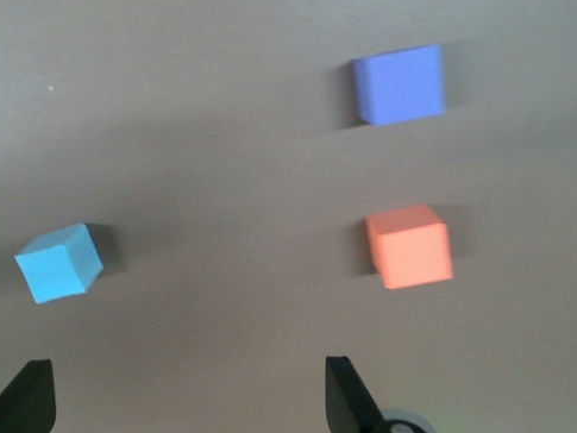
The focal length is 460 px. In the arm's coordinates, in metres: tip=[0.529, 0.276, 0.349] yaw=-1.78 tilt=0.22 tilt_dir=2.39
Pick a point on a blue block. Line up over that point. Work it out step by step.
Blue block: pixel (60, 264)
Where the gripper would land: (244, 156)
Error right in the image ≈ -0.190 m
Error up in the image ≈ -0.104 m
Image right, in the arm's axes = (cos(yaw), sin(yaw)) = (cos(-1.78), sin(-1.78)) = (-0.208, -0.978)
Image up, in the arm's axes = (-sin(yaw), cos(yaw)) = (0.978, -0.208)
Move = error right × image right + error up × image up = -0.190 × (-0.208, -0.978) + (-0.104) × (0.978, -0.208) = (-0.062, 0.207) m
Target = tip + move = (0.529, 0.276) + (-0.062, 0.207) = (0.467, 0.483) m
Length of the move = √((-0.062)² + 0.207²) = 0.216 m
Lined up before the move (within 0.02 m)? 0.216 ≥ 0.02, so no
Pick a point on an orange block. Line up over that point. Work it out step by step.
Orange block: pixel (409, 243)
Where the gripper would land: (244, 156)
Error right in the image ≈ 0.164 m
Error up in the image ≈ -0.071 m
Image right, in the arm's axes = (cos(yaw), sin(yaw)) = (cos(-1.78), sin(-1.78)) = (-0.208, -0.978)
Image up, in the arm's axes = (-sin(yaw), cos(yaw)) = (0.978, -0.208)
Move = error right × image right + error up × image up = 0.164 × (-0.208, -0.978) + (-0.071) × (0.978, -0.208) = (-0.104, -0.146) m
Target = tip + move = (0.529, 0.276) + (-0.104, -0.146) = (0.425, 0.130) m
Length of the move = √((-0.104)² + (-0.146)²) = 0.179 m
Lined up before the move (within 0.02 m)? 0.179 ≥ 0.02, so no
